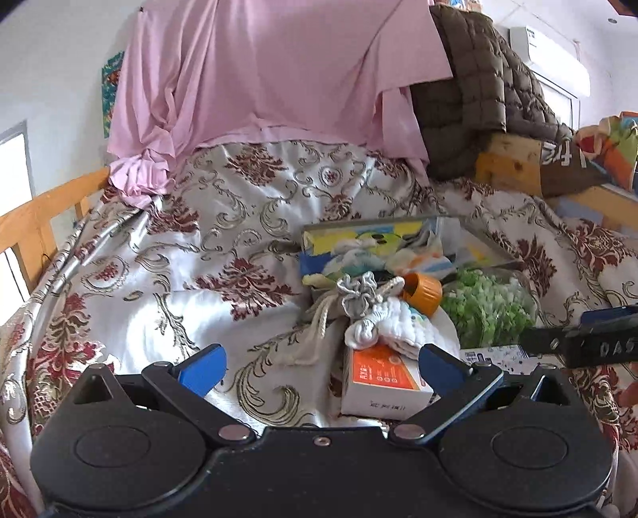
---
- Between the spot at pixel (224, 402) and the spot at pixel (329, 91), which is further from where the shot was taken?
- the spot at pixel (329, 91)
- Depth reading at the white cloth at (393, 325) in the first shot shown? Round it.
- 28cm
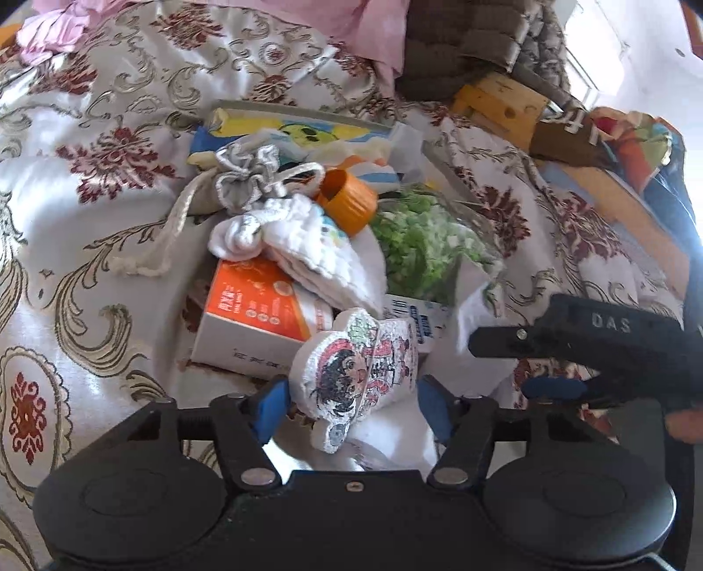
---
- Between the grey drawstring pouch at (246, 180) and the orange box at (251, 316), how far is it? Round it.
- 9cm
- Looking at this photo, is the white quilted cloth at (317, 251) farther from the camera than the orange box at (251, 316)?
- yes
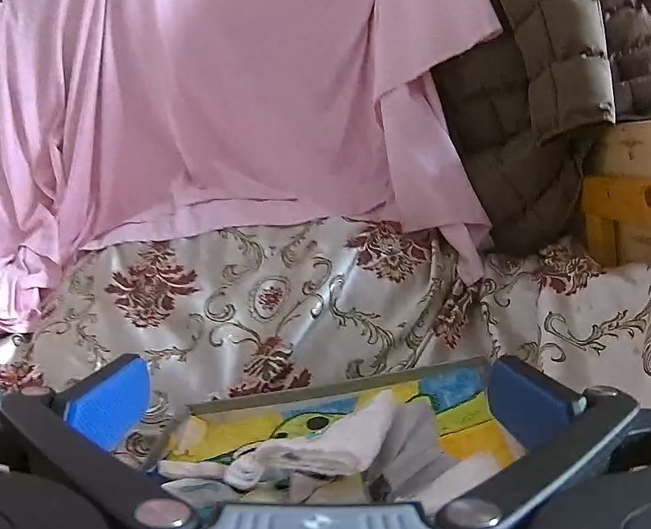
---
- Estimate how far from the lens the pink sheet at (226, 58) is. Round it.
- 108cm
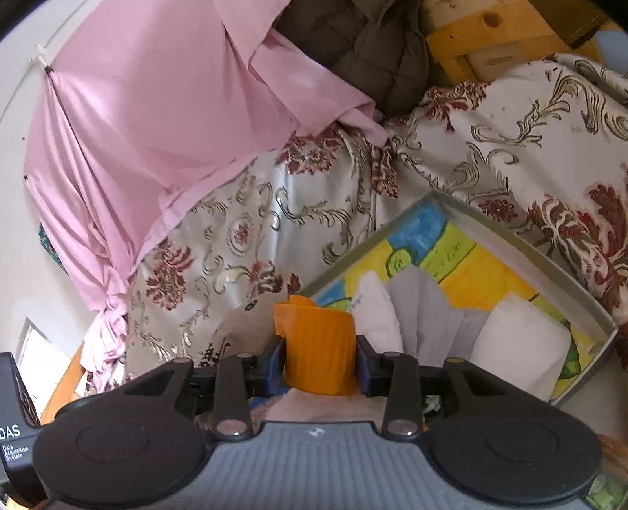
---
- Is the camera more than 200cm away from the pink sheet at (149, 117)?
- no
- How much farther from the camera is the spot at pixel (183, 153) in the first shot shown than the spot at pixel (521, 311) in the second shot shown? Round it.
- 49cm
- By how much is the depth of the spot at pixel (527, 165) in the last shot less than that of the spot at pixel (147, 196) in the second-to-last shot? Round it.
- 89cm
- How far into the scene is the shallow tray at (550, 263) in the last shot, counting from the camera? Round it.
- 14cm
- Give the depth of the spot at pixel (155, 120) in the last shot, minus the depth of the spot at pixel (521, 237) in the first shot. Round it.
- 18cm
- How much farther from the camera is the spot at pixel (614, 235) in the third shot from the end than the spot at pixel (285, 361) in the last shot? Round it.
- 25cm
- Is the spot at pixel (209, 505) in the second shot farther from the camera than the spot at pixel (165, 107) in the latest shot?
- no
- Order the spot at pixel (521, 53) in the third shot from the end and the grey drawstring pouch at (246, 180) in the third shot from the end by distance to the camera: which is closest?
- the grey drawstring pouch at (246, 180) in the third shot from the end
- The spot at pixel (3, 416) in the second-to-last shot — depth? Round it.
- 8cm
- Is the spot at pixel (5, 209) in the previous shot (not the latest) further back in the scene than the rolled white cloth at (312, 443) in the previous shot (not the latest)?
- yes
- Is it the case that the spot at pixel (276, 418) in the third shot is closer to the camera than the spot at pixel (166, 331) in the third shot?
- yes
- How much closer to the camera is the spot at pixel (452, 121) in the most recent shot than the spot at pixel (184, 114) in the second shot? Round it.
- 10cm
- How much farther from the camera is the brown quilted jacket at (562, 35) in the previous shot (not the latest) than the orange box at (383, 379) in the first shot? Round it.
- 35cm
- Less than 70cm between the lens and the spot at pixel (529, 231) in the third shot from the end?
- yes
